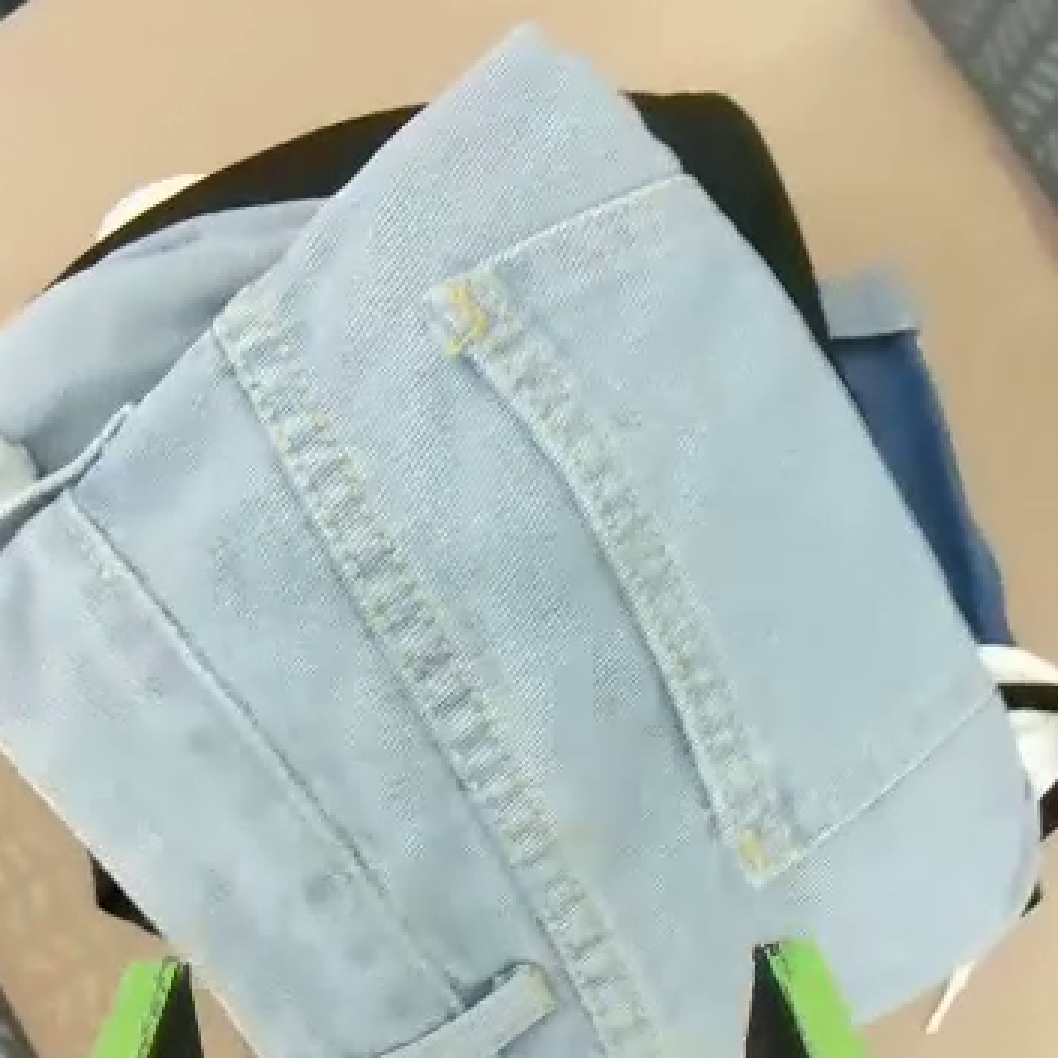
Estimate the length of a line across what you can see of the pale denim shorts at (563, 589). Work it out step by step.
Physical size ≈ 17.6 cm
Edge pixels: (116, 886), (851, 399)
Apparent size = √((851 - 116)² + (886 - 399)²) = 882 px
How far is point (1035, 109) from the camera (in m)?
0.276
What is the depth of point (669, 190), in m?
0.195
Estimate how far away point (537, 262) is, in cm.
18.8
